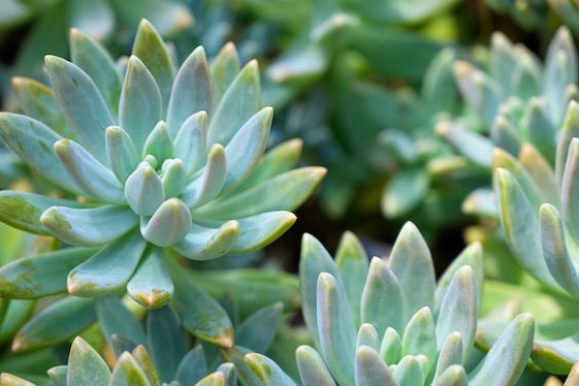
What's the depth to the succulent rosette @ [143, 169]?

35 centimeters

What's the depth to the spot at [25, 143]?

37 centimeters

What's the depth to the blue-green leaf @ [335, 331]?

35 centimeters

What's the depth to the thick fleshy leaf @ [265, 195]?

39 centimeters

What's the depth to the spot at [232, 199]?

39 centimeters

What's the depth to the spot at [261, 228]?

36 centimeters

